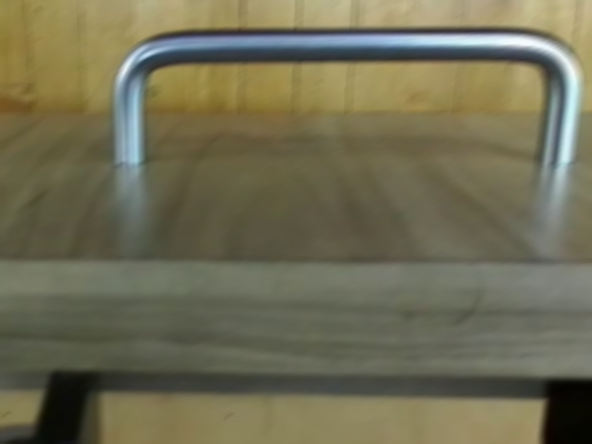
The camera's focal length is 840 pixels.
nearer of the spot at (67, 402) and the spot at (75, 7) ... spot at (67, 402)
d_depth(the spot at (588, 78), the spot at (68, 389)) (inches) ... 32.6
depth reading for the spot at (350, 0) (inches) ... 36.0
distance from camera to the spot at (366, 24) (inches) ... 36.3
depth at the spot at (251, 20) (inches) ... 35.8
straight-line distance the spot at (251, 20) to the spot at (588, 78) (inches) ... 14.2
